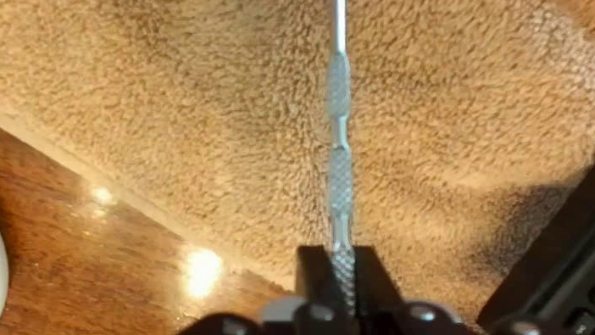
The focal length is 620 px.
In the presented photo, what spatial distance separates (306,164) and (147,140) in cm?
6.3

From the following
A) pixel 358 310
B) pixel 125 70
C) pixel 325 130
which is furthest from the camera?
pixel 325 130

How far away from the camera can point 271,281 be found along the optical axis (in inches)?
10.23

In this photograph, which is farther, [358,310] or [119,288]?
[119,288]

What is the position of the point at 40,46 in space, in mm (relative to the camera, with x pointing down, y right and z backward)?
(-43, -91, -216)

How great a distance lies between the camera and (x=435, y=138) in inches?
10.01

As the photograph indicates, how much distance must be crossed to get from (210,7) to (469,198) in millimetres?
130

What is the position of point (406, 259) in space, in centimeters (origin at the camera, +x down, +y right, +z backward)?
(4.0, 4.6, -27.1)

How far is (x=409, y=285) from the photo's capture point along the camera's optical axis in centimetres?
27.3

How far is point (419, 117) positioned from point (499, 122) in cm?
3.0

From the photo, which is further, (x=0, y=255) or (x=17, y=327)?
(x=17, y=327)

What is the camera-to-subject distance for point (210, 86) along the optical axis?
0.764 ft

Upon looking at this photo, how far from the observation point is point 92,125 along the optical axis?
0.229 m

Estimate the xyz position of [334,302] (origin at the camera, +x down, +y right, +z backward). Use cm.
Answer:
(2.9, 0.8, -13.3)

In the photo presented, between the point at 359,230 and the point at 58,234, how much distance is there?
12.5 cm

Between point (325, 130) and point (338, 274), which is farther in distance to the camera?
point (325, 130)

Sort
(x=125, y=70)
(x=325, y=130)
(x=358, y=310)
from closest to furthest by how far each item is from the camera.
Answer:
(x=358, y=310)
(x=125, y=70)
(x=325, y=130)

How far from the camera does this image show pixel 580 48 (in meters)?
0.246

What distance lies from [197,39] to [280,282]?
0.343 feet

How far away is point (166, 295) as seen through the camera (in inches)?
10.35

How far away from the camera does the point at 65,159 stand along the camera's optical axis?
231 mm

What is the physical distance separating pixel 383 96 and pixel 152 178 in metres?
0.094

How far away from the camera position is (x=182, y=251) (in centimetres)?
25.7
